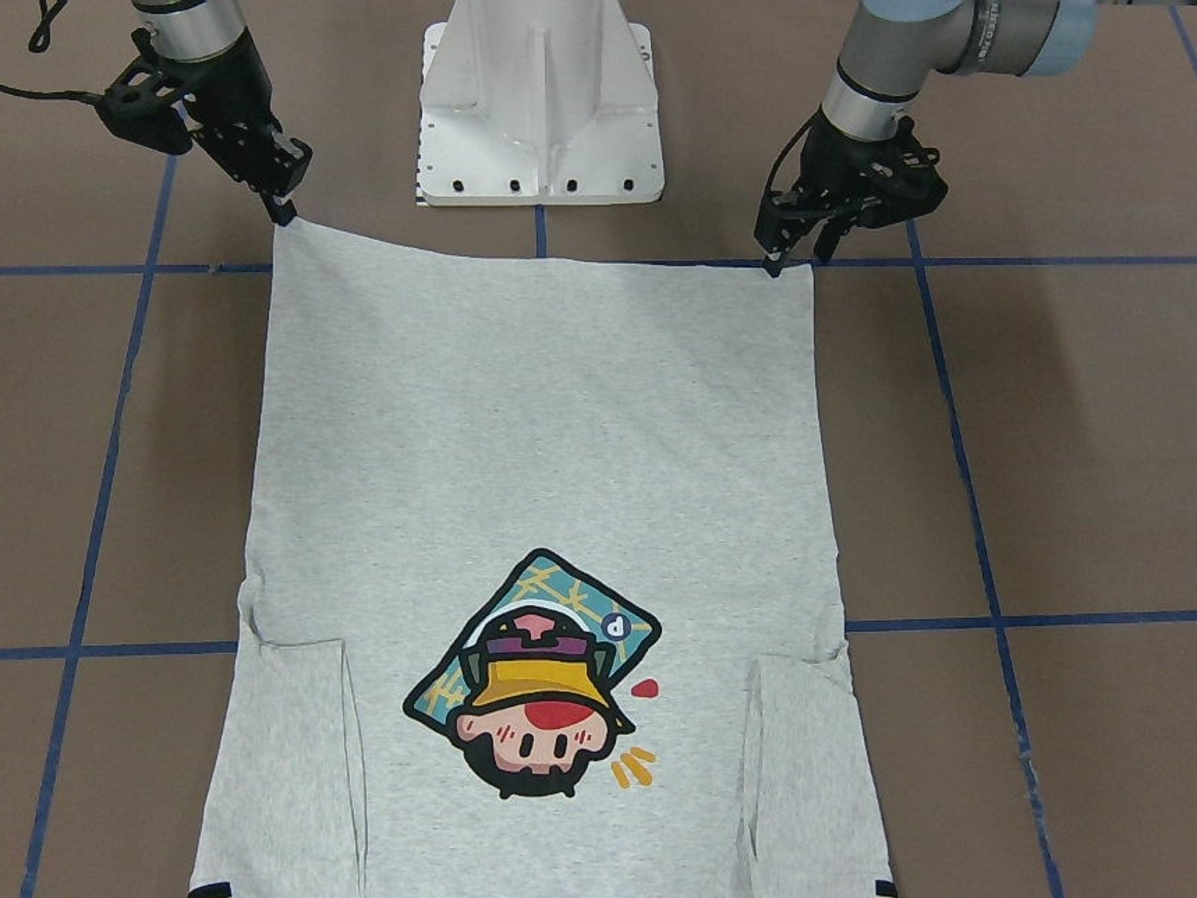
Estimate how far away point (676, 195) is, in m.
1.045
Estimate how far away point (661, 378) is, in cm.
94.4
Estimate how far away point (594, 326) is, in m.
0.968
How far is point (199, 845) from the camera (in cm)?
74.0
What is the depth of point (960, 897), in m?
0.757
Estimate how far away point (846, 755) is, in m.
0.793
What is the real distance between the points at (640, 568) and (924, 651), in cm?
26.0
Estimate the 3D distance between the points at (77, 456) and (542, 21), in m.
0.592
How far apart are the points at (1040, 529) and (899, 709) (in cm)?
23.0
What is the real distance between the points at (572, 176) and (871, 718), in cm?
63.2
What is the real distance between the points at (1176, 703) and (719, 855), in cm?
42.7
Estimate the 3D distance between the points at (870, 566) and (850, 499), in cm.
6.7
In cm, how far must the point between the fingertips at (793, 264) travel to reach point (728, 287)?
7.8
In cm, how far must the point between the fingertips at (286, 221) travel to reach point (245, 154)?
9.6
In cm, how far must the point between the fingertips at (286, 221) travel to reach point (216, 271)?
10.0
